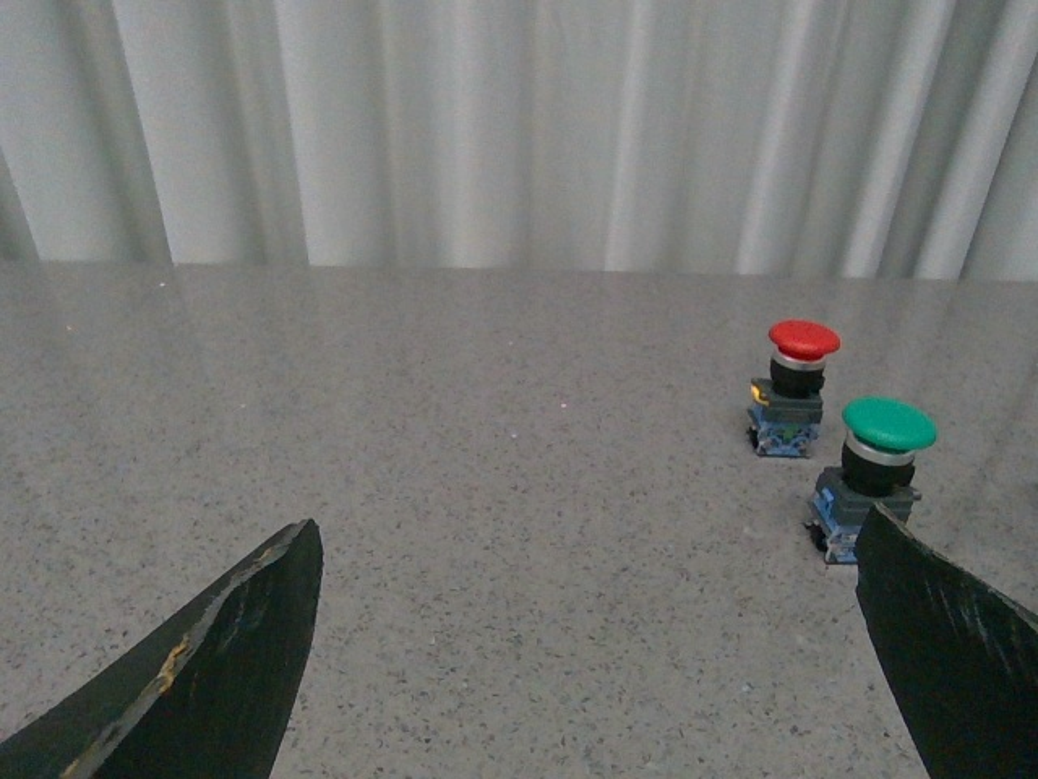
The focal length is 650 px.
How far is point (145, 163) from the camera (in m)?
0.66
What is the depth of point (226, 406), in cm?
43.5
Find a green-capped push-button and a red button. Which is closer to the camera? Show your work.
Green-capped push-button: pixel (884, 422), depth ≈ 28.2 cm
Red button: pixel (802, 340), depth ≈ 35.3 cm
Depths: 28.2 < 35.3
Closer to the camera: green-capped push-button
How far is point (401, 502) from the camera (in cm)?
34.8
